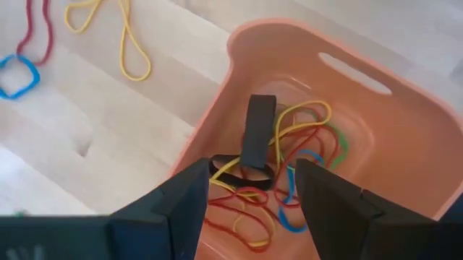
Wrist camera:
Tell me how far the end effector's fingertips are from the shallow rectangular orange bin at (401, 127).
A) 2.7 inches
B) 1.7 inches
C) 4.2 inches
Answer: C
